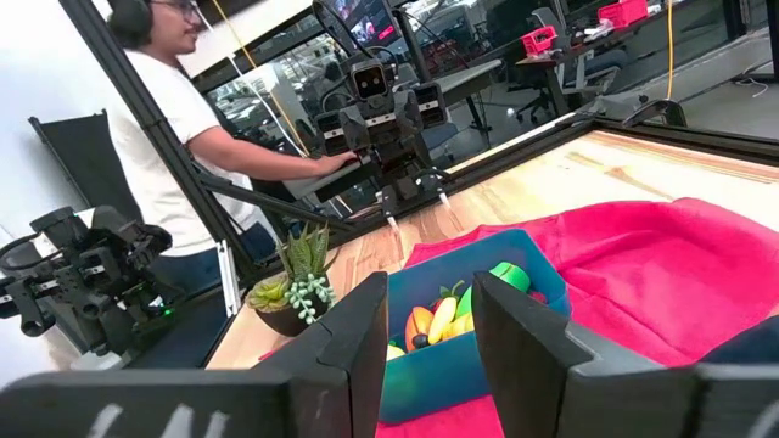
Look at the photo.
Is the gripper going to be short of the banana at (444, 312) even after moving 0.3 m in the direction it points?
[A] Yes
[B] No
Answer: B
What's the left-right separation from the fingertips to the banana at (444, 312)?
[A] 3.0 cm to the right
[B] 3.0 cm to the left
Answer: A
